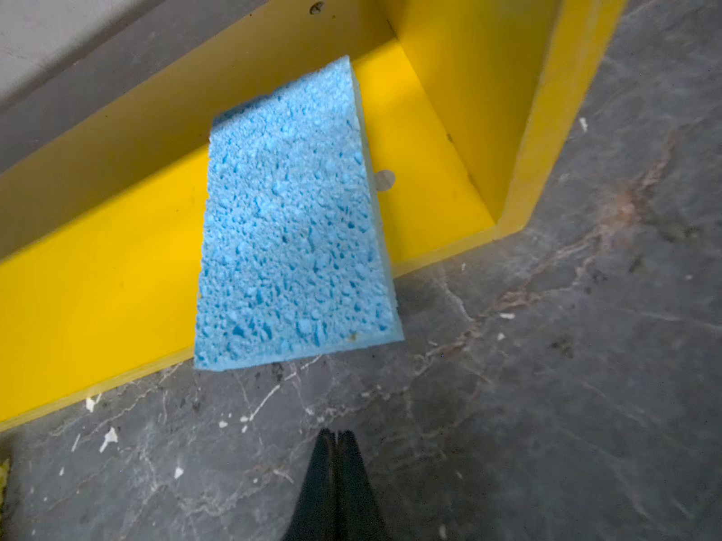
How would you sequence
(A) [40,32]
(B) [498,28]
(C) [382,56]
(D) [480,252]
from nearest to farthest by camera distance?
(B) [498,28] < (D) [480,252] < (C) [382,56] < (A) [40,32]

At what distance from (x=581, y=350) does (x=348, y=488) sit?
0.083 m

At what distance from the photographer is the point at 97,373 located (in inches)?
5.41

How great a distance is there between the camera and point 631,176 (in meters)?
0.114

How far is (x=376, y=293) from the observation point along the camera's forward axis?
0.321ft

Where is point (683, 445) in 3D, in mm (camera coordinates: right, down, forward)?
(87, 44, 89)

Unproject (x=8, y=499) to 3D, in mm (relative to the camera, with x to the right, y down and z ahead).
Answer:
(-179, 109, 141)

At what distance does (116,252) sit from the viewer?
0.527 ft

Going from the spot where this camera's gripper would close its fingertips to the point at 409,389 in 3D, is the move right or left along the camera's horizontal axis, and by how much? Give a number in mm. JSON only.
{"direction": "right", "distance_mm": 23}

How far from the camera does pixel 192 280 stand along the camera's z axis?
140 millimetres

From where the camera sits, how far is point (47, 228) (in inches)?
7.38

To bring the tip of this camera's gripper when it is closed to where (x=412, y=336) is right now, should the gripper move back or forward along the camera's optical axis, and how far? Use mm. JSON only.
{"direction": "forward", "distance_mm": 22}

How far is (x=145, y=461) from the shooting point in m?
0.129

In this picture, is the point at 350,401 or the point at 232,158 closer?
the point at 350,401

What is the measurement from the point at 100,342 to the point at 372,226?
14.7cm

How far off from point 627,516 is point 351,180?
123 mm

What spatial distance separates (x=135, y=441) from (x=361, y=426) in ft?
0.357

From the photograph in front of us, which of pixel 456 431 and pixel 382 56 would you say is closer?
pixel 456 431

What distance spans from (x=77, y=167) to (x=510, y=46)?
0.270 m

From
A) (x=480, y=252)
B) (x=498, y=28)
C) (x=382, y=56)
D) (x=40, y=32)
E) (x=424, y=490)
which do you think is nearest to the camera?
(x=498, y=28)

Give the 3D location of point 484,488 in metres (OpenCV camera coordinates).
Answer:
(0.038, 0.063, 0.096)

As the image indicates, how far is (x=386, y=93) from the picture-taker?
0.468 ft

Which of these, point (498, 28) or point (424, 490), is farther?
point (424, 490)

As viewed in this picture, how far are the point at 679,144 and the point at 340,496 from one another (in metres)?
0.153

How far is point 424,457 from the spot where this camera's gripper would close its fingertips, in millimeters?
29

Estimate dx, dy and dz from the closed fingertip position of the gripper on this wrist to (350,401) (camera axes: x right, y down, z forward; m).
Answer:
(0.001, -0.004, 0.020)

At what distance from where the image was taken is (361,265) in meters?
0.103
